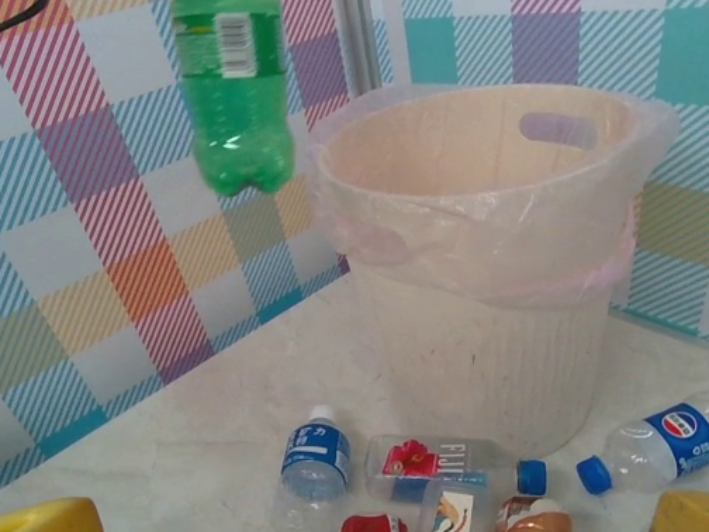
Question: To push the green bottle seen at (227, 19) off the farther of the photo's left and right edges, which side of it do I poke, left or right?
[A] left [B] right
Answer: A

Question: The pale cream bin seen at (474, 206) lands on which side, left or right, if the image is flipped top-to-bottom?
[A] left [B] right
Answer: B

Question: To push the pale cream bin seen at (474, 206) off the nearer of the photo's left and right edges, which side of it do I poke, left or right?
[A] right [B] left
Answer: B

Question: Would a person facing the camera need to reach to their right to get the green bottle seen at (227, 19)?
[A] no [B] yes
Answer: B

